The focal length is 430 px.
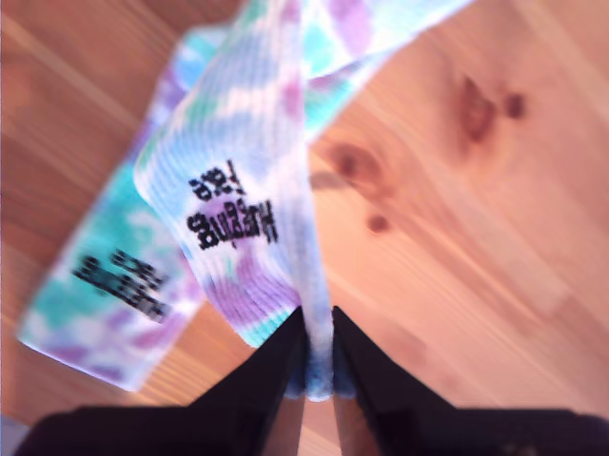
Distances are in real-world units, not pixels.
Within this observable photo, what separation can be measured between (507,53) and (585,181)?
10.4cm

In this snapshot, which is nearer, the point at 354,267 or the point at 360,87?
the point at 360,87

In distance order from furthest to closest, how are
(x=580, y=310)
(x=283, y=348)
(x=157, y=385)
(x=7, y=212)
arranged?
(x=580, y=310), (x=157, y=385), (x=7, y=212), (x=283, y=348)

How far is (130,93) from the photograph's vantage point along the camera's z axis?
219 mm

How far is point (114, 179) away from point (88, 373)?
0.113 metres

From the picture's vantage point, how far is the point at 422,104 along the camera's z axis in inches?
9.91

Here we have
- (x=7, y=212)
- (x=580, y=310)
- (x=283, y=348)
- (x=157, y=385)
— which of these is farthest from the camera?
(x=580, y=310)

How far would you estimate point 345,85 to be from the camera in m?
0.228

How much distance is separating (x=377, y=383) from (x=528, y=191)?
23.9cm

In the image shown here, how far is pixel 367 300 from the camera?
10.83 inches

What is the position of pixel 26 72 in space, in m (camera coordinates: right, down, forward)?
(-0.137, -0.076, 0.208)

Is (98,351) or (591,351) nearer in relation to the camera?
(98,351)

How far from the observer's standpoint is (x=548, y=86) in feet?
0.872

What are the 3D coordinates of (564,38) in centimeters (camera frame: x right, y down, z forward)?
(15.3, -11.6, 26.0)

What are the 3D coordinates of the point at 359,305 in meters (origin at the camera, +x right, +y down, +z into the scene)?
(0.031, 0.048, 0.274)

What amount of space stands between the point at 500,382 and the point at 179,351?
0.744ft

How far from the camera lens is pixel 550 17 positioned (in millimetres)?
255

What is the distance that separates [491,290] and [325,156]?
0.488ft

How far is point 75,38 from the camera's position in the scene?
0.209 m

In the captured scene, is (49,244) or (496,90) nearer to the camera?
(49,244)

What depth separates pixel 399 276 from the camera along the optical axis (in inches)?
10.85

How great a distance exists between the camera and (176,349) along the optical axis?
25.4 centimetres

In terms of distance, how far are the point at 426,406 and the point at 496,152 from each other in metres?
0.228
